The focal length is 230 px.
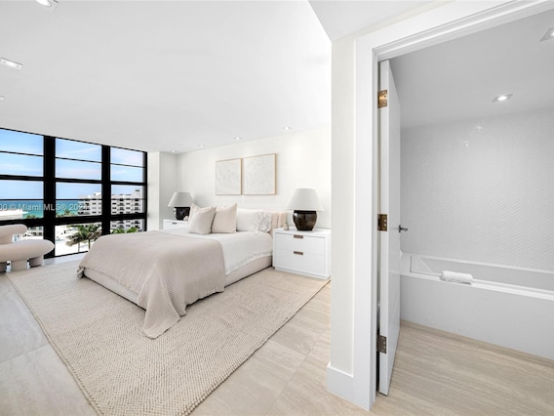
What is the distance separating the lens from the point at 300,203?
3458 mm

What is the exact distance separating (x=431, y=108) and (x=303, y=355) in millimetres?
2595

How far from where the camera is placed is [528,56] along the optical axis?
1.52m

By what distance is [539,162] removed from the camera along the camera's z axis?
2395 mm

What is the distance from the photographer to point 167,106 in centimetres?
297

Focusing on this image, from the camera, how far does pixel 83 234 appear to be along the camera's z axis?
4.83m

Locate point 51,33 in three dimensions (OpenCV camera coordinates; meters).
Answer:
(-1.60, -1.23, 1.65)

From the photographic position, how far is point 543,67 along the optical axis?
65.0 inches

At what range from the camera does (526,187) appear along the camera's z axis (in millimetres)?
2471

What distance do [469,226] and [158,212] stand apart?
5.82m

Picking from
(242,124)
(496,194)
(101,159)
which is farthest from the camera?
(101,159)

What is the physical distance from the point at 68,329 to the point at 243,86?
2719 millimetres

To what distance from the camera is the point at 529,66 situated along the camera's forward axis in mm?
1634

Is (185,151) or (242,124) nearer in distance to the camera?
(242,124)

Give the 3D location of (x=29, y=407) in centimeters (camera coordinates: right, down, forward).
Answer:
(-132, 106, 124)

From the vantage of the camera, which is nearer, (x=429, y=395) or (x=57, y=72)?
(x=429, y=395)

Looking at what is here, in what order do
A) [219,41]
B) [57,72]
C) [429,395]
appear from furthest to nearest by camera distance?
[57,72] > [219,41] > [429,395]

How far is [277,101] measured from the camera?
2793mm

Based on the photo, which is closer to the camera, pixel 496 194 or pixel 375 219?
pixel 375 219

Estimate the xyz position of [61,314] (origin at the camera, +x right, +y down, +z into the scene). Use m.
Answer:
(-2.02, 1.00, 2.19)

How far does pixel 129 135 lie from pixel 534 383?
18.2 ft

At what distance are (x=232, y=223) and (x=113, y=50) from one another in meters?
2.50

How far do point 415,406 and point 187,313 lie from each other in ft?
6.22
